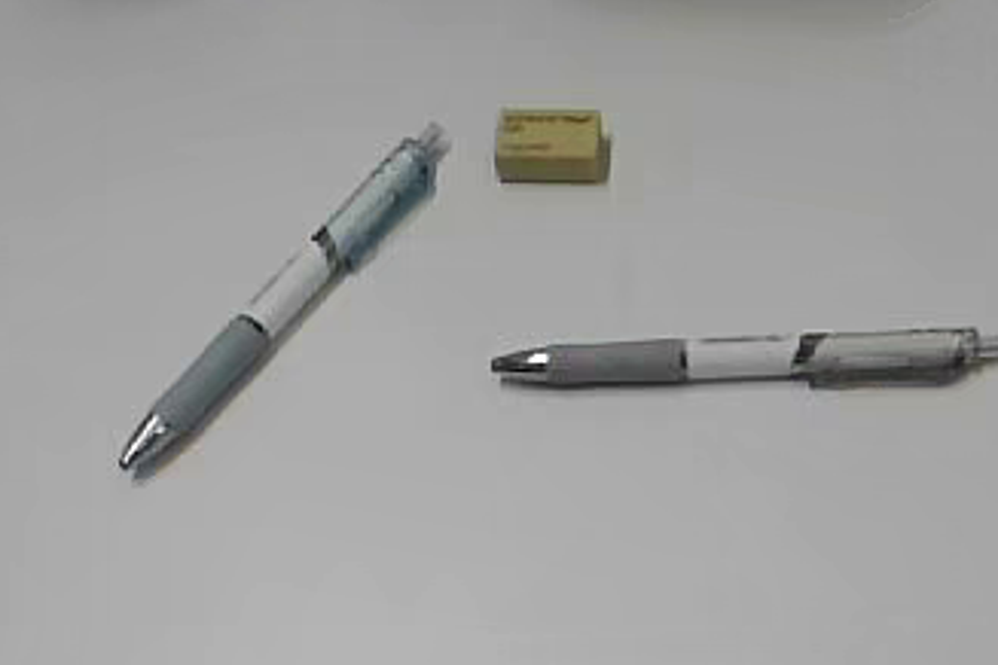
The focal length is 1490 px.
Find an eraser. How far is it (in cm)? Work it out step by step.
Location: (547, 147)
Opposite edges: (499, 146), (608, 146)
Size in the image = 608 - 499 = 109 px
Physical size ≈ 3.3 cm
Depth = focal length · physical size / size in the image = 1490 · 3.3 / 109 = 45.1 cm
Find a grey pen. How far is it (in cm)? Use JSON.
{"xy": [398, 187], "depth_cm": 45.1}
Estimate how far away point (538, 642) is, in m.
0.373
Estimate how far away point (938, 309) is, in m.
0.431
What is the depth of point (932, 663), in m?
0.369
